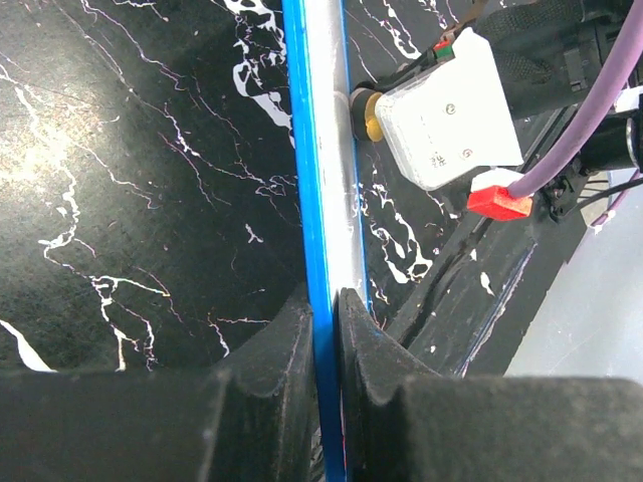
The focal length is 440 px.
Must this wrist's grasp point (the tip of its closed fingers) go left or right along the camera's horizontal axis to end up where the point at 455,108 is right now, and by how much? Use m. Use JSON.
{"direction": "right", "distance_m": 0.050}

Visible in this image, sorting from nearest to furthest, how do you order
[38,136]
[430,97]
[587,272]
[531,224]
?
1. [430,97]
2. [38,136]
3. [531,224]
4. [587,272]

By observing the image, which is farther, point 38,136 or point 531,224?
point 531,224

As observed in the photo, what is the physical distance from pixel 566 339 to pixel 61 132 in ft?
1.711

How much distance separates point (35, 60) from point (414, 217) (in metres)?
0.270

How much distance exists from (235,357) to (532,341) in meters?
0.446

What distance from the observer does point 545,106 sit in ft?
0.737

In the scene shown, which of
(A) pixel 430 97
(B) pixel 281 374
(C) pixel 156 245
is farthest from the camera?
(C) pixel 156 245

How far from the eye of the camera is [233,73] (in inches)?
10.74

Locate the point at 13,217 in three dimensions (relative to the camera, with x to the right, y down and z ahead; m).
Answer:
(-0.148, -0.011, 0.211)

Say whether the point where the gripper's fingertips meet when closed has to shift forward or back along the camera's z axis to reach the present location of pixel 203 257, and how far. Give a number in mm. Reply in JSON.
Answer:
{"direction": "forward", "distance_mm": 112}

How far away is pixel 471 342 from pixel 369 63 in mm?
261

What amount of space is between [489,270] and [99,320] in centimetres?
33.7

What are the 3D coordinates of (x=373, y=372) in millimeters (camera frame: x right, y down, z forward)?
(9, 23, 76)

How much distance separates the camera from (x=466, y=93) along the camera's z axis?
0.164 m

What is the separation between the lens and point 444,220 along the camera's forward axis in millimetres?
379

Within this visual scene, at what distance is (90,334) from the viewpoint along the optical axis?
22.8 cm

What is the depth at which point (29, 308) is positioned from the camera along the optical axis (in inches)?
8.42

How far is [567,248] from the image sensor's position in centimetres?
49.1

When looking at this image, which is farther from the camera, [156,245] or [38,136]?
[156,245]

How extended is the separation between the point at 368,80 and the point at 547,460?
334mm

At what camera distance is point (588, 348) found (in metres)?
0.518

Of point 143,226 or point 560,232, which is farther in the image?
point 560,232

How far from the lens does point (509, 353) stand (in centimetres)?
42.8

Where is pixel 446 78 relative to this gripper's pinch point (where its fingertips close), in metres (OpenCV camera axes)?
(0.046, -0.080, 0.014)

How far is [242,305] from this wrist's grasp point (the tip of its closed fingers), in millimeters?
137

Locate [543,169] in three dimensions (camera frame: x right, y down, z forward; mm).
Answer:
(79, -26, 153)
